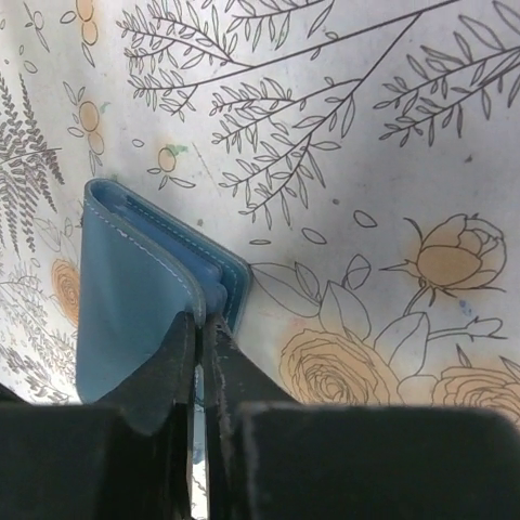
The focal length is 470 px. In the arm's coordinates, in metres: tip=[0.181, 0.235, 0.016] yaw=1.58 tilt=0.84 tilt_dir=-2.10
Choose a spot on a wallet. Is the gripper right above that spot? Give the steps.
Wallet: pixel (159, 273)
Going straight down, the gripper lands at: (229, 305)
Gap right in the image ≈ -0.015 m
Gap up in the image ≈ 0.013 m
Image right, in the arm's axes = (cos(yaw), sin(yaw)) = (cos(1.58), sin(1.58)) = (-0.009, 1.000)
Image up, in the arm's axes = (-sin(yaw), cos(yaw)) = (-1.000, -0.009)
Move = gap right * image right + gap up * image up = -0.015 * (-0.009, 1.000) + 0.013 * (-1.000, -0.009) = (-0.013, -0.015) m
New position = tip + move = (0.181, 0.235) + (-0.013, -0.015) = (0.168, 0.220) m
Length of the move = sqrt((-0.013)^2 + (-0.015)^2) = 0.01985 m
Lined up (within 0.02 m)? 0.01985 < 0.02, so yes
